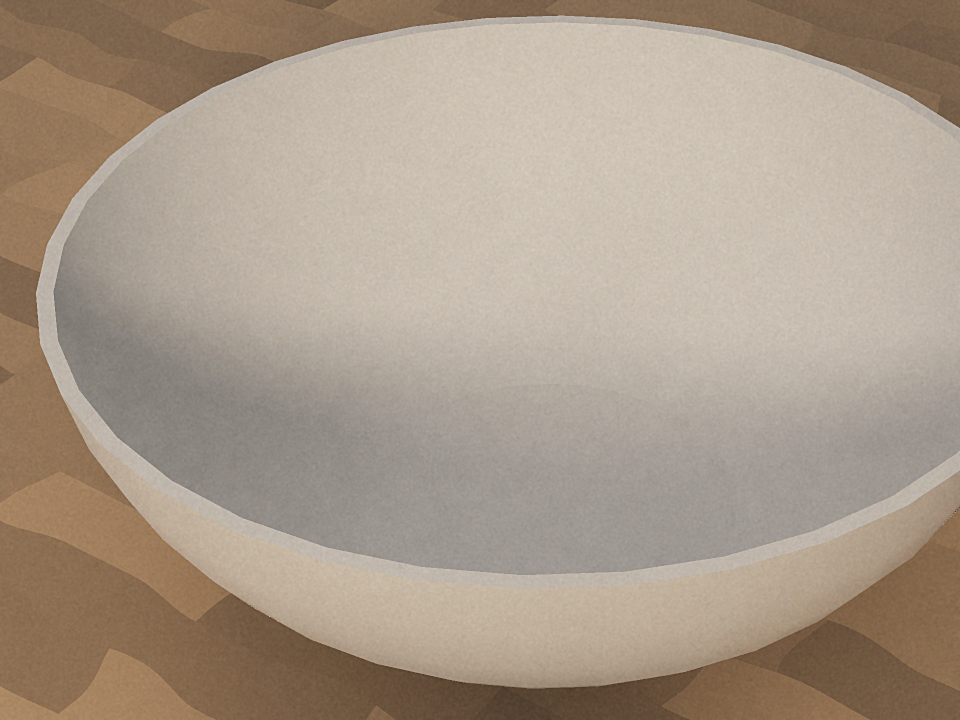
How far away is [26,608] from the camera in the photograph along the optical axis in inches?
16.70

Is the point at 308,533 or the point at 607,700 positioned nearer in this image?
the point at 607,700

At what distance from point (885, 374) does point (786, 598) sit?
10.1 cm

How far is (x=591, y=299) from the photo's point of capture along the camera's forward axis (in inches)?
18.91

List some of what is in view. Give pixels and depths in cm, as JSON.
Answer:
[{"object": "bowl", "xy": [526, 342], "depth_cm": 47.8}]

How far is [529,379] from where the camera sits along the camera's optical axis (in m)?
0.471

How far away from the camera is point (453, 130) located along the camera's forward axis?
48.2cm

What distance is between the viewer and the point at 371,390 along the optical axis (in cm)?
46.6

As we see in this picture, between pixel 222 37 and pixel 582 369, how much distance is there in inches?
7.06

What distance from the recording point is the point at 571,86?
482 millimetres

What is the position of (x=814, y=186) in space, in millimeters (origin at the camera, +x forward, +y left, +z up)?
(465, -67, 35)

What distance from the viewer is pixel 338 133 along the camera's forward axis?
1.556 ft

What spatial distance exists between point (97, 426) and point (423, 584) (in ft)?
0.214

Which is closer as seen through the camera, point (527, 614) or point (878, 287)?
point (527, 614)

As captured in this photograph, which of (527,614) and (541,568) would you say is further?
(541,568)

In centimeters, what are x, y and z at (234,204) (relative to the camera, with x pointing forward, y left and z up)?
(46.1, 4.9, 3.1)

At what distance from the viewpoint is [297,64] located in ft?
1.529

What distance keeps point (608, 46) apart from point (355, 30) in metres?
0.141
